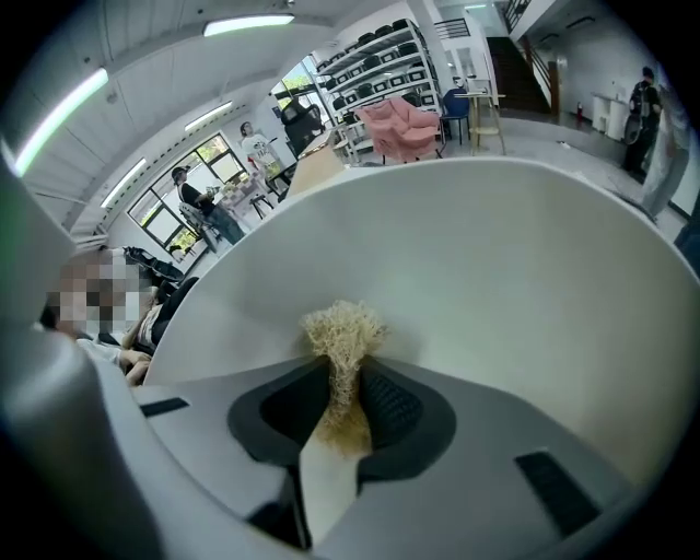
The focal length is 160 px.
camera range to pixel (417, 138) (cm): 122.6
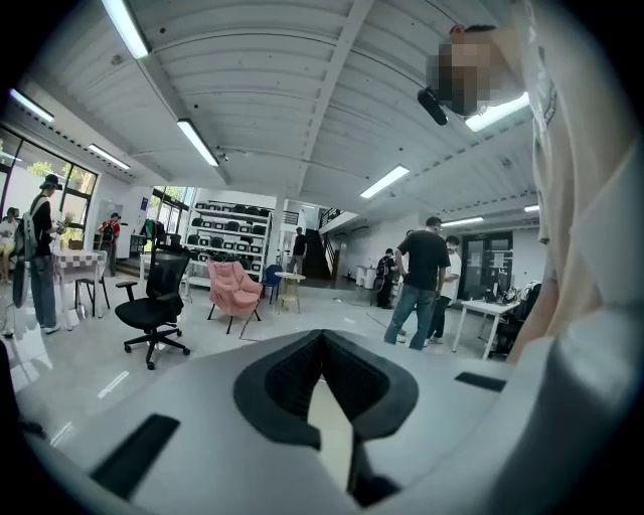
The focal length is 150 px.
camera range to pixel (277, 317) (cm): 247.2
